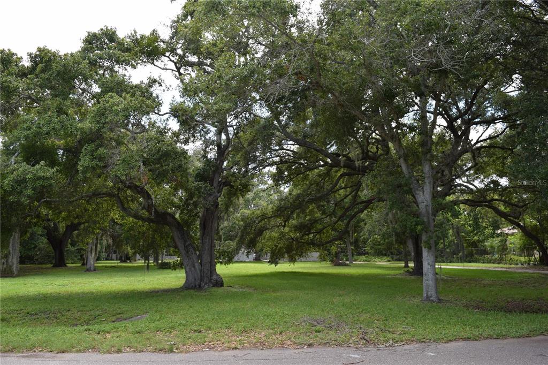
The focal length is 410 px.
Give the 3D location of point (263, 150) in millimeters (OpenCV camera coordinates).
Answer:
(-415, -1289, 16250)

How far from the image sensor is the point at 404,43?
452 inches

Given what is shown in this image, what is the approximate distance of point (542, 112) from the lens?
403 inches

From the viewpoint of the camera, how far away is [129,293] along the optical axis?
53.1ft

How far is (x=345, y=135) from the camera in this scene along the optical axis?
14602 mm

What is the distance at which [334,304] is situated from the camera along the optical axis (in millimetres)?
12195

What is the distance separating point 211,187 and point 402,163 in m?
7.30

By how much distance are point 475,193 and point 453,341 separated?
12.2m

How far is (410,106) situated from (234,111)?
18.9ft

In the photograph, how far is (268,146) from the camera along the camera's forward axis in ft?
52.8

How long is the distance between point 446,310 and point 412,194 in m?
4.33

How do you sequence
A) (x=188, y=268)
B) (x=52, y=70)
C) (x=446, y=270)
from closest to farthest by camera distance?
(x=52, y=70)
(x=188, y=268)
(x=446, y=270)

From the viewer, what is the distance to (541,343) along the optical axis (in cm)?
754

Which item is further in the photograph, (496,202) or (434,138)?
(496,202)

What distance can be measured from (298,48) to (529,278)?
1946cm

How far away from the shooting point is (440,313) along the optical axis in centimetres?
1034

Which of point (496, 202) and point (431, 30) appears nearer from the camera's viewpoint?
point (431, 30)

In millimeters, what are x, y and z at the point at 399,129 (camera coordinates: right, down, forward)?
(4414, -1854, 14359)

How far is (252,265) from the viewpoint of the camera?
45.9 metres

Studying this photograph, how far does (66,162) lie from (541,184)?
13932mm

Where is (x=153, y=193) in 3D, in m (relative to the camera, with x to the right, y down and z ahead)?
(-4.26, 0.39, 14.48)

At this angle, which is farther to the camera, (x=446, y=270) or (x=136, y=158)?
(x=446, y=270)

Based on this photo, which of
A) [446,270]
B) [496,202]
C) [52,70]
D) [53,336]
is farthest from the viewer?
[446,270]
